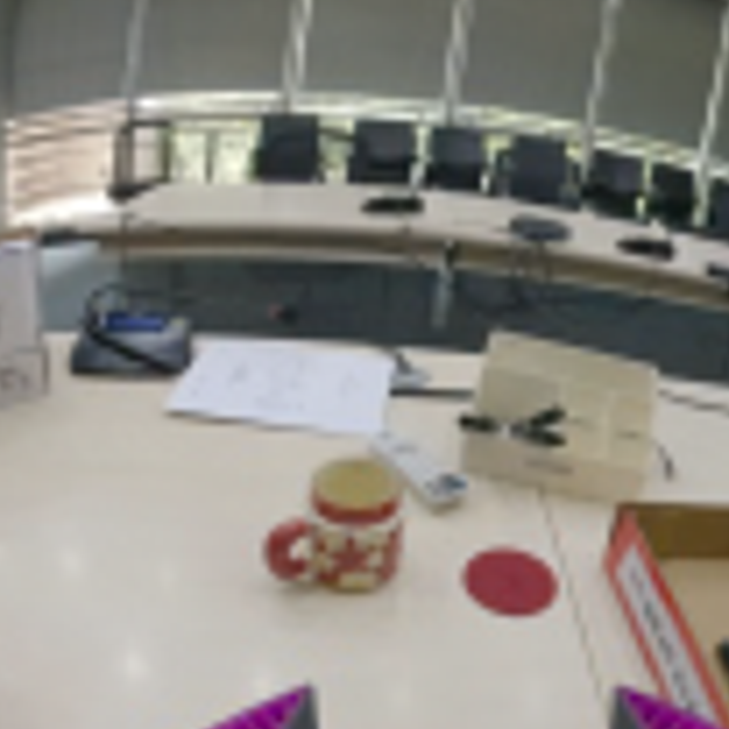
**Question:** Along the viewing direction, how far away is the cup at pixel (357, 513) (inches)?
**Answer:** ~19.3in.

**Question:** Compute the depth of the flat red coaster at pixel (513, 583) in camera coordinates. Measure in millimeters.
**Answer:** ~538mm.

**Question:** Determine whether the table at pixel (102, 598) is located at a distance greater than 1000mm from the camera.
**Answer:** No.

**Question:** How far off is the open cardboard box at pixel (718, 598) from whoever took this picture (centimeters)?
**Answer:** ~51.7cm.

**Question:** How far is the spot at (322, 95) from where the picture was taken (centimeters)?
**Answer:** ~483.0cm.

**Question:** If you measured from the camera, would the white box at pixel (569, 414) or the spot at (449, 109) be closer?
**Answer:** The white box at pixel (569, 414).

